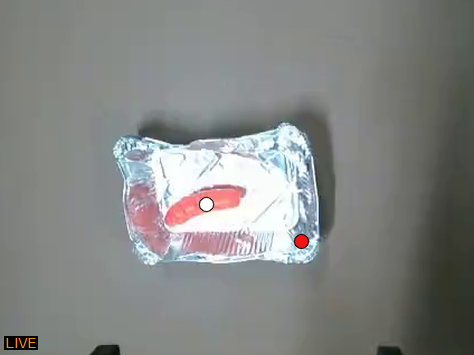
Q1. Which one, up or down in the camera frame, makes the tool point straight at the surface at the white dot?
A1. Should be up.

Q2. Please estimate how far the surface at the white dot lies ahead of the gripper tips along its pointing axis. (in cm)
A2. Looks like 37.0 cm.

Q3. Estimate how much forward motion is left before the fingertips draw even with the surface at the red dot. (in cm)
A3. Approx. 34.5 cm.

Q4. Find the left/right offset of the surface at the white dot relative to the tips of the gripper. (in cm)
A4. I'd say 8.0 cm left.

